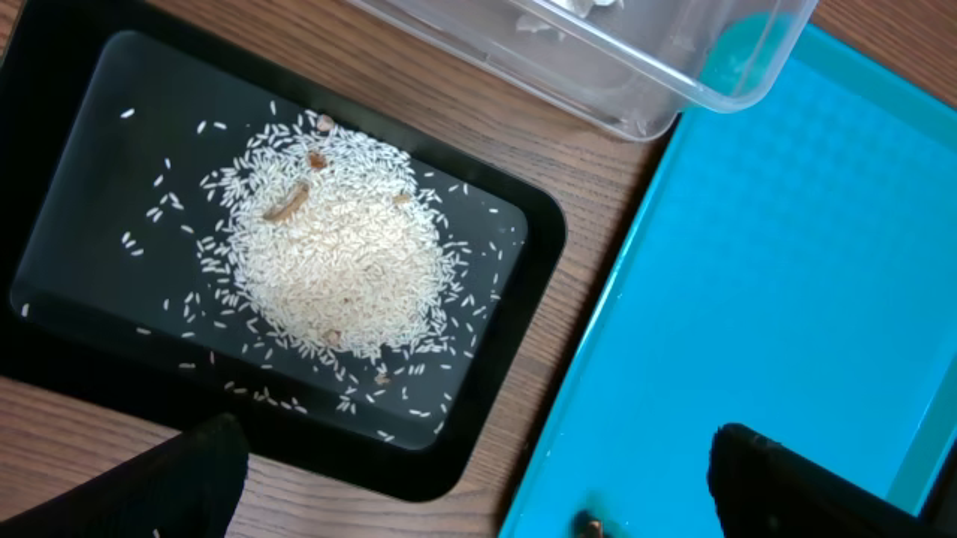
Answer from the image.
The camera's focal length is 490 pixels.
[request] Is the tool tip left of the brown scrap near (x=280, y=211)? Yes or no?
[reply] No
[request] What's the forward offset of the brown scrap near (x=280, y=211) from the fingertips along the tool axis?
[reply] 7.3 in
